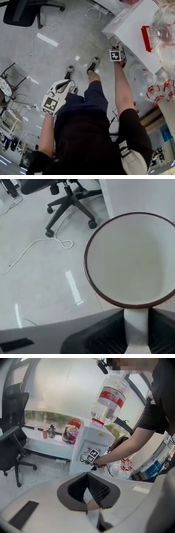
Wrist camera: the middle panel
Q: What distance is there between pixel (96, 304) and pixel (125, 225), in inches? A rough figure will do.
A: Somewhere around 24 in.
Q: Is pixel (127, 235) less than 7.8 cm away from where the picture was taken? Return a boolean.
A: false
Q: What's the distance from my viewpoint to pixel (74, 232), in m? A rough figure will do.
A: Approximately 0.94 m.
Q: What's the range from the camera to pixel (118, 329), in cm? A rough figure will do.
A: It's about 9 cm away.
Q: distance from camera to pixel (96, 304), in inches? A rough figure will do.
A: About 25 in.
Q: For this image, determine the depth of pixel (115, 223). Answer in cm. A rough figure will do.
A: It's 10 cm away.
